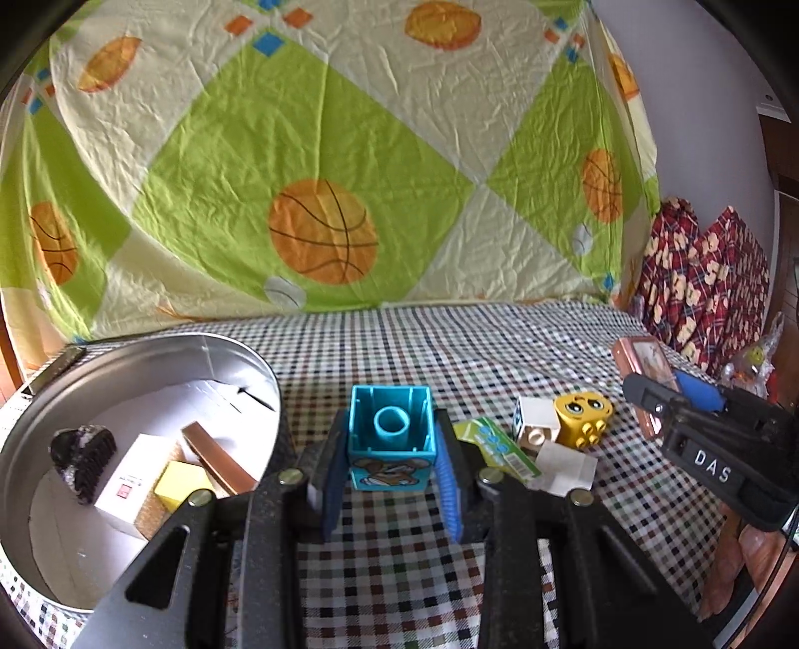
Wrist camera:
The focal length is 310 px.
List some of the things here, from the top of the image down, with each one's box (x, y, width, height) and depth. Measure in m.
- yellow toy block: [555, 392, 59, 58]; 0.206 m
- white box: [513, 397, 47, 55]; 0.208 m
- green packet: [453, 417, 88, 72]; 0.189 m
- brown wooden stick: [182, 422, 75, 73]; 0.156 m
- white eraser: [534, 440, 63, 56]; 0.172 m
- yellow cube: [154, 461, 60, 53]; 0.142 m

